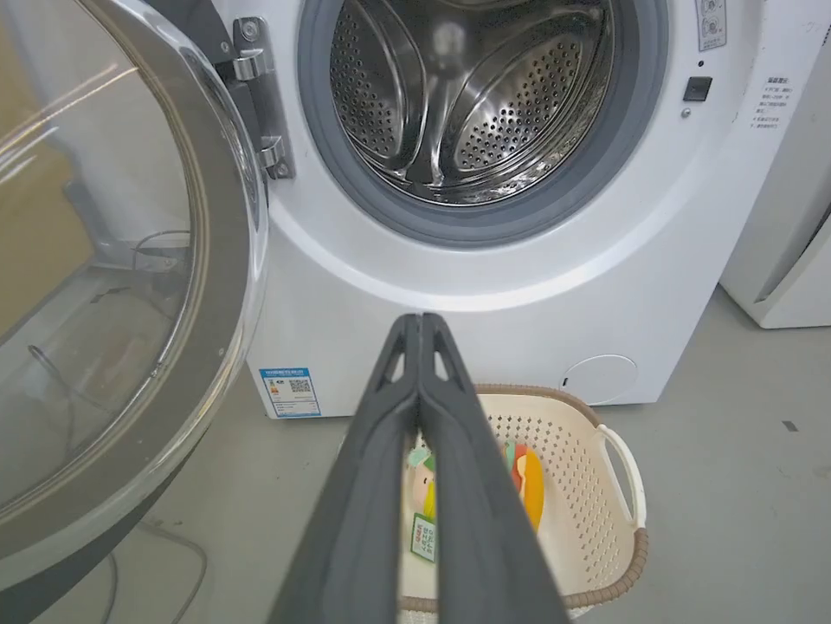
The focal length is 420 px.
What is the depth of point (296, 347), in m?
0.561
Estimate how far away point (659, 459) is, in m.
0.615
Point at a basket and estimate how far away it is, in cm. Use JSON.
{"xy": [592, 536], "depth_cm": 45.3}
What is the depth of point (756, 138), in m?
0.404
